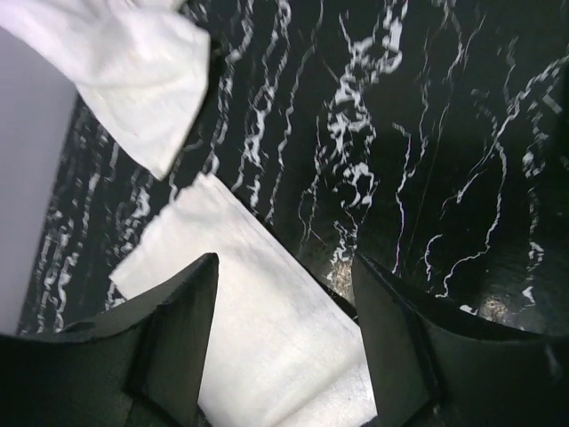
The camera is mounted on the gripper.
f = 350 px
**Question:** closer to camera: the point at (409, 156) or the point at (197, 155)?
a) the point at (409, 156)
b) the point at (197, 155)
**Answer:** a)

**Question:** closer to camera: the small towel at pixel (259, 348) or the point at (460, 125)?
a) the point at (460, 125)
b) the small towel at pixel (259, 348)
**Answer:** a)

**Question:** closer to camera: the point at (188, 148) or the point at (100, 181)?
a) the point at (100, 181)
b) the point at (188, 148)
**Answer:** b)

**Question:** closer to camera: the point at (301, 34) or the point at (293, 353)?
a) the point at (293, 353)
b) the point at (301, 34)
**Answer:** a)

